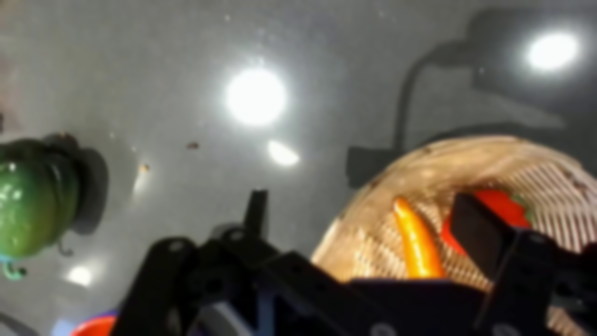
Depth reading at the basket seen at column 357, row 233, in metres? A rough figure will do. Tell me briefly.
Looks like 0.23 metres.
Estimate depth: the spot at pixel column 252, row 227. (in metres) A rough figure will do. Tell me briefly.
Roughly 0.13 metres.
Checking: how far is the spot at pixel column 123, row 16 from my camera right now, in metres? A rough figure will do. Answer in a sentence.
It's 0.26 metres away.
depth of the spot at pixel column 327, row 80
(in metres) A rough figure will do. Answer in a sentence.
Its depth is about 0.24 metres.
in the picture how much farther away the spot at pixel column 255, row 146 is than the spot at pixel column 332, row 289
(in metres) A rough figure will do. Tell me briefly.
Looks like 0.18 metres.
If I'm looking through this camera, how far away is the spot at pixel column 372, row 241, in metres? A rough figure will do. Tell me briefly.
About 0.25 metres from the camera.
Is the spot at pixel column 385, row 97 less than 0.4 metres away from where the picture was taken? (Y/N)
Y
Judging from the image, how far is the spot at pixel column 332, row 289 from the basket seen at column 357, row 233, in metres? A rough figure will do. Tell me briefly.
0.15 metres or so.
